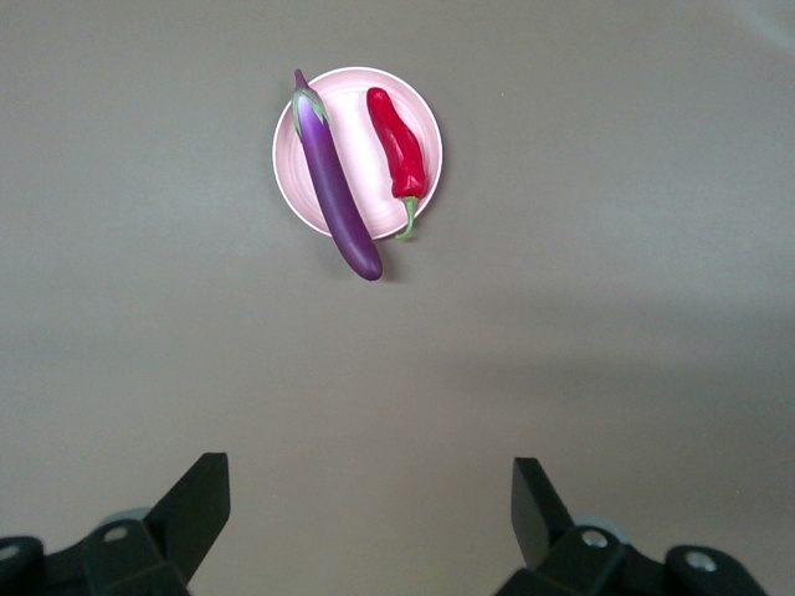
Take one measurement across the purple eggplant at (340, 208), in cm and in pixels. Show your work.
Actual size ≈ 22.7 cm
Edges: (295, 86), (367, 278)
Apparent size = √((367 - 295)² + (278 - 86)²) = 205 px
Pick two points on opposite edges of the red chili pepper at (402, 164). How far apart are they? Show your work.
Actual size ≈ 14.5 cm
Edges: (385, 91), (415, 216)
Apparent size = √((415 - 385)² + (216 - 91)²) = 129 px
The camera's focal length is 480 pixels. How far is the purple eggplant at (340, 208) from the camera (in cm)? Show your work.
Distance from the camera = focal length × actual size / apparent size = 480 × 22.7 / 205 = 53.2 cm
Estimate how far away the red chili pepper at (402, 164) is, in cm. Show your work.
Distance from the camera = focal length × actual size / apparent size = 480 × 14.5 / 129 = 54.0 cm
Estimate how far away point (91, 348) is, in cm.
62.3
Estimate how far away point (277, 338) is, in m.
0.614
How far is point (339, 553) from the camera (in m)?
0.645
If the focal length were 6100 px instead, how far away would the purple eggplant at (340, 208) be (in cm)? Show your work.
Distance from the camera = focal length × actual size / apparent size = 6100 × 22.7 / 205 = 675.5 cm
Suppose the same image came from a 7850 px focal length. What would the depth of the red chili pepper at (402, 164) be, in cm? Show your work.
Distance from the camera = focal length × actual size / apparent size = 7850 × 14.5 / 129 = 882.4 cm
